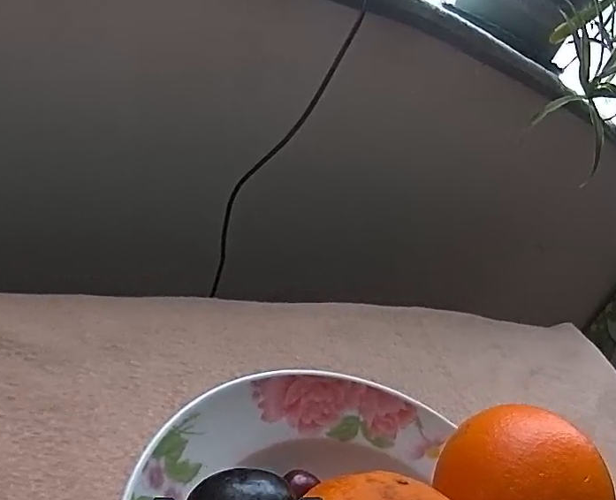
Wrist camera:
**The spot at pixel column 536, row 16 is it farther from camera than the spot at pixel column 507, row 490?**
yep

**The spot at pixel column 536, row 401 is it farther from camera than the spot at pixel column 118, row 289?**
nope

**The spot at pixel column 540, row 317 is it farther from camera than the spot at pixel column 433, row 120?**
yep

